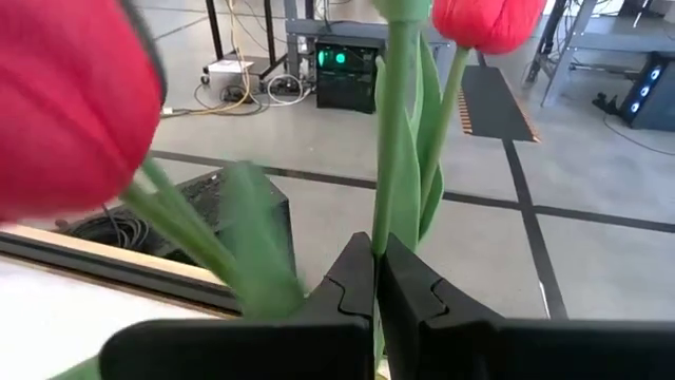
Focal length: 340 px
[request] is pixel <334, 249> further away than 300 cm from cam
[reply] No
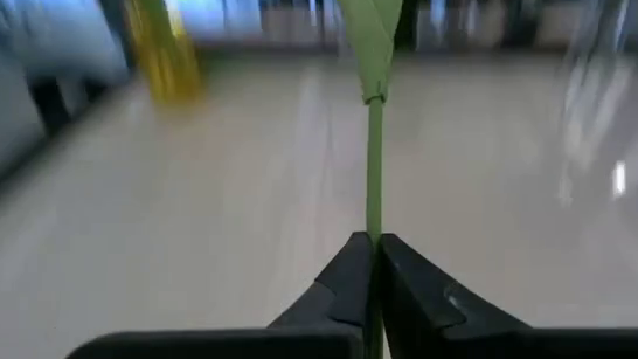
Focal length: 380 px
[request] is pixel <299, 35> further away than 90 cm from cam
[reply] No
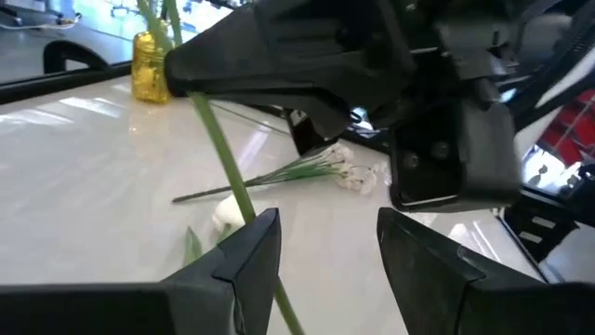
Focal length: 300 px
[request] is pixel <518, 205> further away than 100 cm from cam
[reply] No
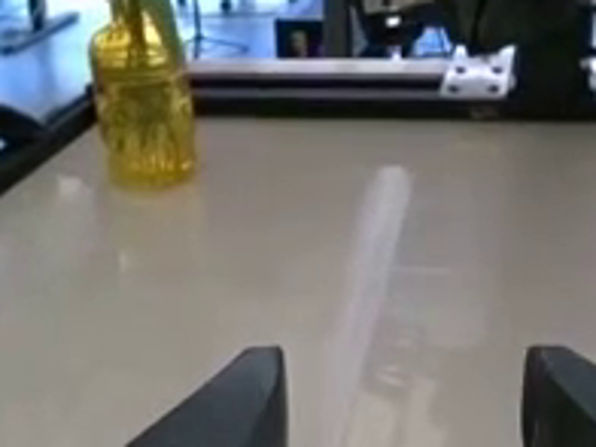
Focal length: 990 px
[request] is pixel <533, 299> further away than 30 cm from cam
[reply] Yes
